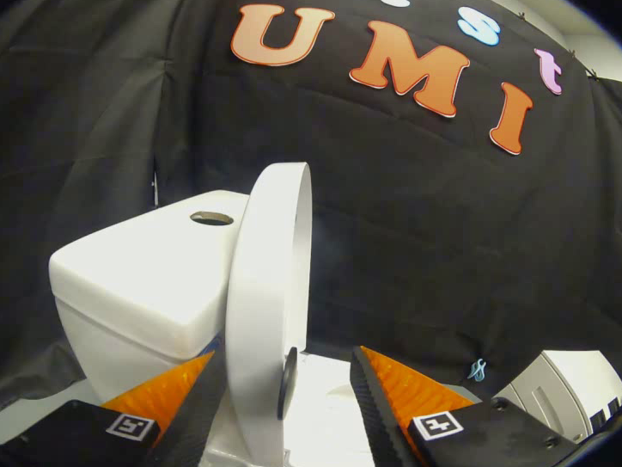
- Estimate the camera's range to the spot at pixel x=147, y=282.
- 16.4 centimetres.
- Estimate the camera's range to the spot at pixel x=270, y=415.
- 15.7 centimetres.
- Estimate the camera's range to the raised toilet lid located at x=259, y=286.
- 16.8 centimetres.
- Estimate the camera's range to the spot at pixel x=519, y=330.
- 113.1 centimetres.
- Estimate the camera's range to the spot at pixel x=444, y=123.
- 87.4 centimetres.
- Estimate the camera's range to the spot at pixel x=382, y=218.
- 101.4 centimetres.
